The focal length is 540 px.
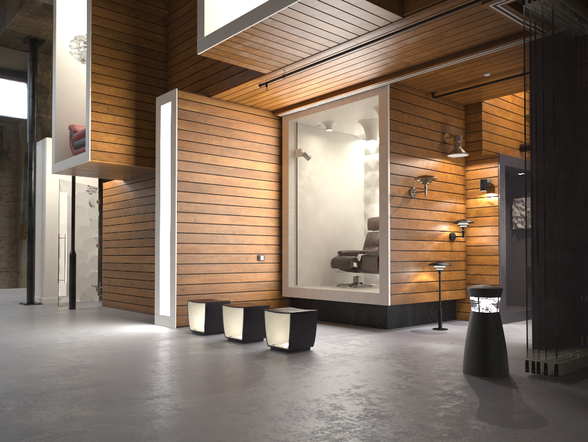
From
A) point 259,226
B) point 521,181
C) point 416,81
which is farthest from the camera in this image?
point 521,181

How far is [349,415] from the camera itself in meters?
3.11

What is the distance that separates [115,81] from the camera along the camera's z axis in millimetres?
7789

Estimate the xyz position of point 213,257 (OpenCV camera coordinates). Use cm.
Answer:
(-108, 49, 732)

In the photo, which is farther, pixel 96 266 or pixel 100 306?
pixel 96 266

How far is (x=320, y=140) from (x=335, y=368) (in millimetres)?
4773

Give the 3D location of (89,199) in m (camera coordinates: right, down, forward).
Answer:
(-4.05, -0.42, 10.78)

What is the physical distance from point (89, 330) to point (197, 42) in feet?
12.2

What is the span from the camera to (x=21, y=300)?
446 inches

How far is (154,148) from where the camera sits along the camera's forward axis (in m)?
8.12

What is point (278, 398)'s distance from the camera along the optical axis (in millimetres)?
3489

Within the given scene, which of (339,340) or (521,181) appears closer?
(339,340)

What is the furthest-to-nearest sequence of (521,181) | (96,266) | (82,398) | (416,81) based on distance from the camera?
(96,266) > (521,181) > (416,81) > (82,398)

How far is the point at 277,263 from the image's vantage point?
8.04 meters

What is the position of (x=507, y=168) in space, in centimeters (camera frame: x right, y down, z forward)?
(306, -74, 778)

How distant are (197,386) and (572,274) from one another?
118 inches

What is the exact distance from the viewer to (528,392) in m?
3.62

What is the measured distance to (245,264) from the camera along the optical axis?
302 inches

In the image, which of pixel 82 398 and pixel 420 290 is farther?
pixel 420 290

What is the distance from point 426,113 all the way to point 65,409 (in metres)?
5.63

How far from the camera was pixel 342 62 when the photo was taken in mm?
6101

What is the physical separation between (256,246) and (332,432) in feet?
16.8

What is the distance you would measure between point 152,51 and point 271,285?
12.8 feet
